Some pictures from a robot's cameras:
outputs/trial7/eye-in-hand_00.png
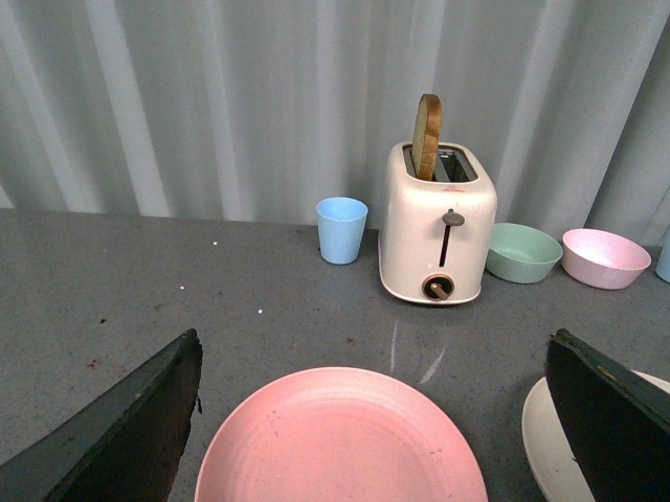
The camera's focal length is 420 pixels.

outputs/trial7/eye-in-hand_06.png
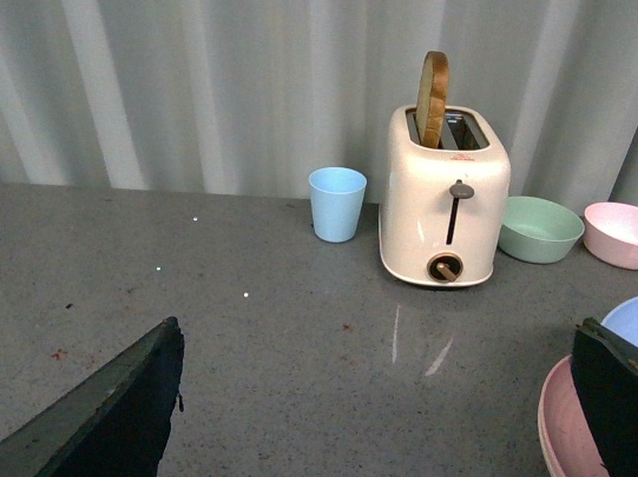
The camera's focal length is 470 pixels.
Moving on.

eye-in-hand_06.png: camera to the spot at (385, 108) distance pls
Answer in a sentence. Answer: The distance from the camera to the spot at (385, 108) is 64.6 cm.
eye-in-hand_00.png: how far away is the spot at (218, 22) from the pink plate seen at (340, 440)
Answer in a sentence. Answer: The estimated distance from the spot at (218, 22) to the pink plate seen at (340, 440) is 55.2 cm.
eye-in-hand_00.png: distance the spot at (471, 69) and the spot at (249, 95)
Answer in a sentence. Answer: A string stretched from the spot at (471, 69) to the spot at (249, 95) would measure 33.0 cm.
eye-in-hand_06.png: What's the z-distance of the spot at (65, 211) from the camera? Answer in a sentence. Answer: The camera is separated from the spot at (65, 211) by 69.6 cm.
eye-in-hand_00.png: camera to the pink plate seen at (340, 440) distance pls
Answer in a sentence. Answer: The camera is separated from the pink plate seen at (340, 440) by 38.7 cm.
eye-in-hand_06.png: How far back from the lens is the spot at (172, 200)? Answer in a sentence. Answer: From the lens, the spot at (172, 200) is about 73.3 cm away.
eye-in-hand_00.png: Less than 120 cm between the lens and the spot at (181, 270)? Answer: yep
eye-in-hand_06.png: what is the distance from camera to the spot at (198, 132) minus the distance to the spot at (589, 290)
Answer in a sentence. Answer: The spot at (198, 132) is farther from the camera than the spot at (589, 290) by 13.0 cm.
